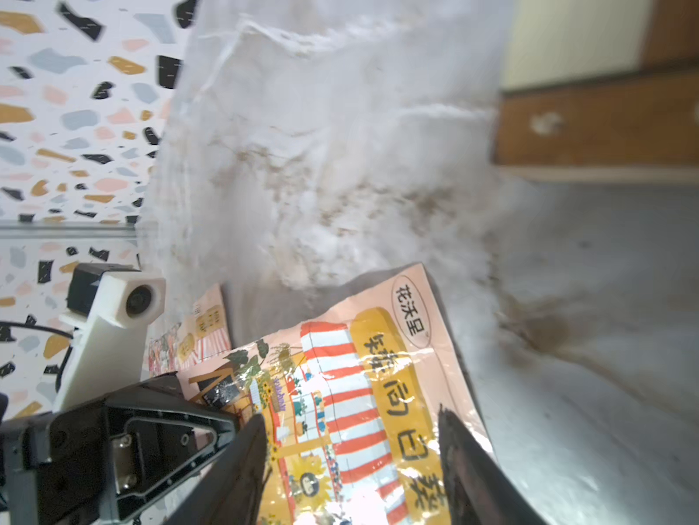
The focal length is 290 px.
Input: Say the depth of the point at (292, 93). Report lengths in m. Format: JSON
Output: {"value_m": 0.193}
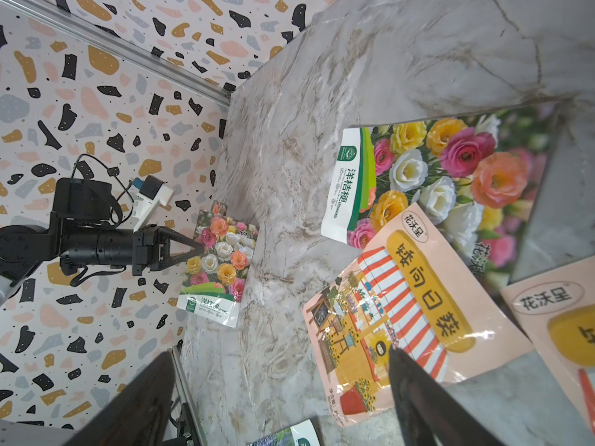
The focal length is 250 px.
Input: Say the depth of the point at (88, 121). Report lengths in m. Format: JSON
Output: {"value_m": 0.578}
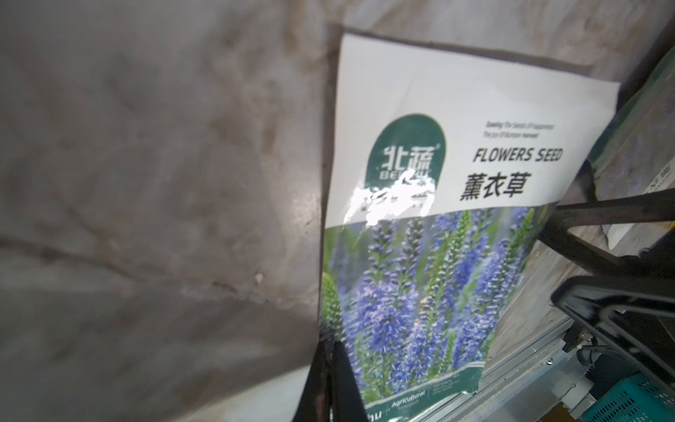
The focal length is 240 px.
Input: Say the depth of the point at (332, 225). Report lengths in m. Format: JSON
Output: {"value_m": 0.068}
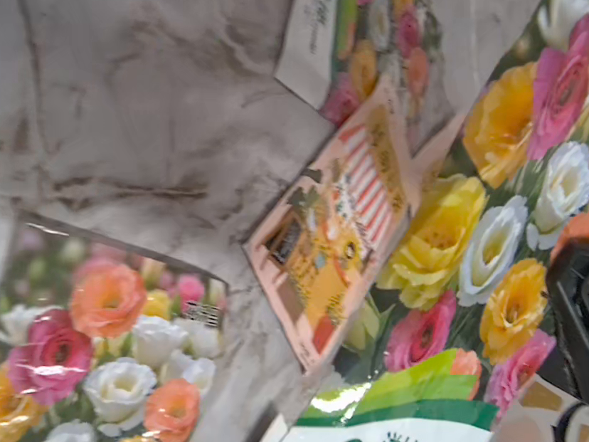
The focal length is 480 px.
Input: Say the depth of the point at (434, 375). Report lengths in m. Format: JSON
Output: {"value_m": 0.156}
